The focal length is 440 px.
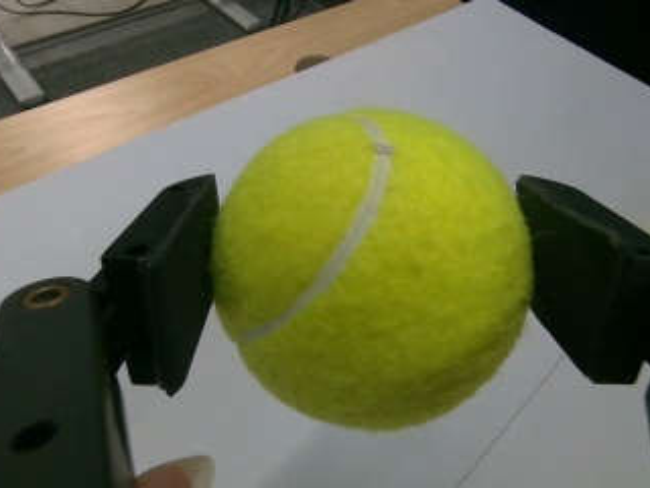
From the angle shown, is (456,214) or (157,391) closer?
(456,214)

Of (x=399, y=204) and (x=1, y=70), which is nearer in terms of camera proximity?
(x=399, y=204)

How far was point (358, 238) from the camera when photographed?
0.201 ft

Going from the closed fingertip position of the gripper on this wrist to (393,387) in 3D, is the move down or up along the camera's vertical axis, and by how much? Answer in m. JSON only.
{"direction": "down", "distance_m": 0.027}

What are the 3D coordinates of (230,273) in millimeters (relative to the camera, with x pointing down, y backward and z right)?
(5, -74, -16)

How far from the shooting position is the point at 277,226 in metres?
0.066

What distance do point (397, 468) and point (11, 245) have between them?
250mm

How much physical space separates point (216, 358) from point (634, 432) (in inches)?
8.97

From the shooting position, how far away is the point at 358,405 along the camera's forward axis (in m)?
0.072

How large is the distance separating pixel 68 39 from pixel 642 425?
74.01 inches

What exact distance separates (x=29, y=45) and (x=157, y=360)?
6.095 ft

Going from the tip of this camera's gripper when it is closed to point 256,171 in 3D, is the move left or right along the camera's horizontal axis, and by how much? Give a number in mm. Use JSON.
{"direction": "left", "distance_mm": 19}

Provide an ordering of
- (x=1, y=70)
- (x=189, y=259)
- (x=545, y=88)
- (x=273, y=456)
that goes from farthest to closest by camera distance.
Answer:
(x=1, y=70) > (x=545, y=88) > (x=273, y=456) > (x=189, y=259)

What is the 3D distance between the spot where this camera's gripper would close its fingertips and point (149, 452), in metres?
0.166

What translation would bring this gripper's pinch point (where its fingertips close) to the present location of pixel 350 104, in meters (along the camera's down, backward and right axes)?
(-0.113, -0.264, 0.014)

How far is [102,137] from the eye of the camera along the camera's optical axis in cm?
35.3

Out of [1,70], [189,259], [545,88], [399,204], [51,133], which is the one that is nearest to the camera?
[399,204]

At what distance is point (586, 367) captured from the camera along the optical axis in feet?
0.261

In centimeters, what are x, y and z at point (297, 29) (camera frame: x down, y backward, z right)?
(-23.1, -47.5, -2.9)

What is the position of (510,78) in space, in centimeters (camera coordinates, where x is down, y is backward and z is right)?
(-16.1, -42.1, 18.0)

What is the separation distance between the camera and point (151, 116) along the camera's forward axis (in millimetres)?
372

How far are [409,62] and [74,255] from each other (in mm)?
331

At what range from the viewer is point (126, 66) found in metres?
1.499

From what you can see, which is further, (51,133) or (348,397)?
(51,133)

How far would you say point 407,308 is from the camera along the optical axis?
0.064 meters

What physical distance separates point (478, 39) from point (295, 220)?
477mm

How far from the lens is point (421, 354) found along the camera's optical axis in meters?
0.066
